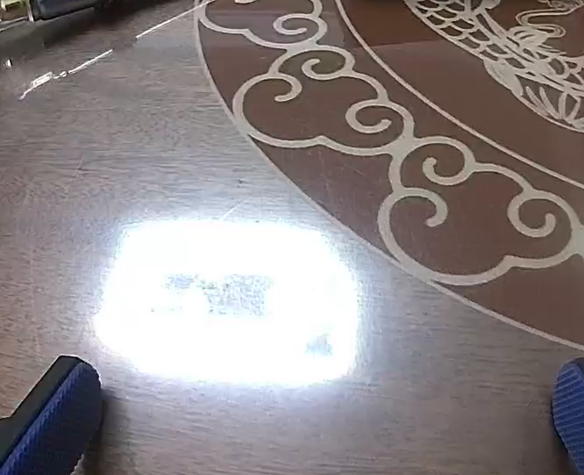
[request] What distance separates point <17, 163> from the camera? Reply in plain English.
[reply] I'd estimate 158 millimeters.
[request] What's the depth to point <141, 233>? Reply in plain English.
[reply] Close to 141 millimeters.
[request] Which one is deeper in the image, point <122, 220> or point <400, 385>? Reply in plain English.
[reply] Farther: point <122, 220>
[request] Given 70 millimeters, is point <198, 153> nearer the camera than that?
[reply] no
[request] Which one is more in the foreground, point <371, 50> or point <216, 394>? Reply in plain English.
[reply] Pretty sure it's point <216, 394>.
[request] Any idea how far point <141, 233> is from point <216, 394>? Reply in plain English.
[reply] roughly 49 millimeters
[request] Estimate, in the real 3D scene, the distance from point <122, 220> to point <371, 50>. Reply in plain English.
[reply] Looks like 100 millimeters.
